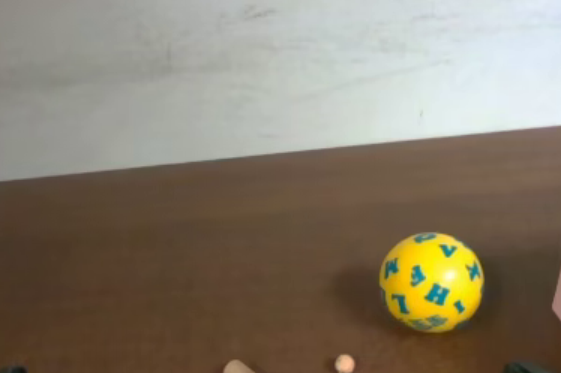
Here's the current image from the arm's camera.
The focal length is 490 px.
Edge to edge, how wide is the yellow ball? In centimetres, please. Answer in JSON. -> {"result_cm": 6.7}
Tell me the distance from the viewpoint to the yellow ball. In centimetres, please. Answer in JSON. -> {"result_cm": 31.4}
